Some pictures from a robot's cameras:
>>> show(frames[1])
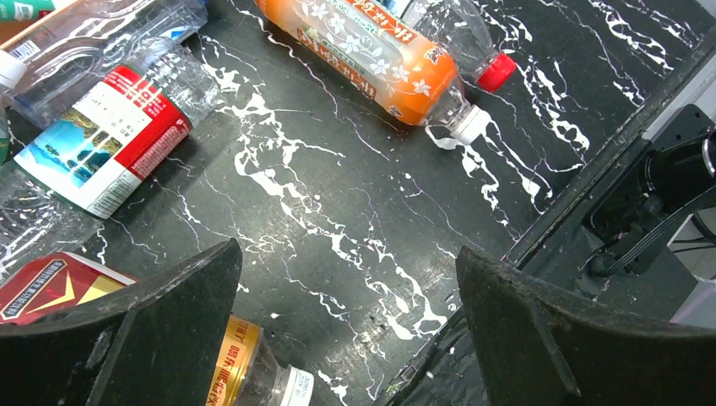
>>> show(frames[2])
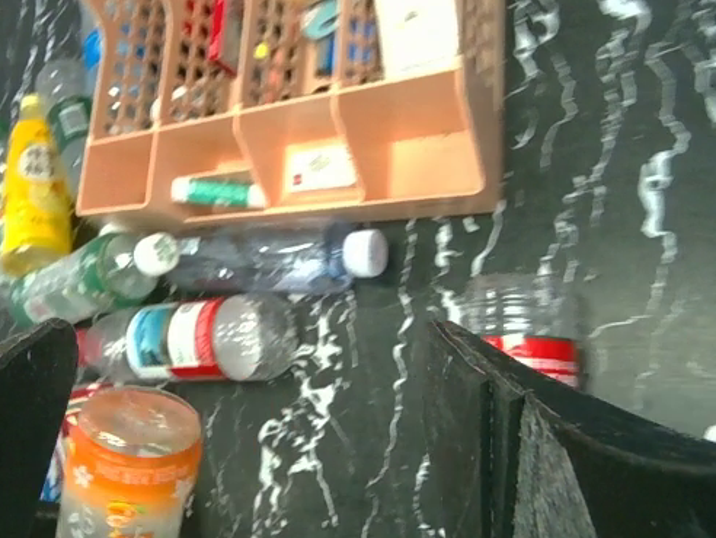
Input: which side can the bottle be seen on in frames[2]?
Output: left
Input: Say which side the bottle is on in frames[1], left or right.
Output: left
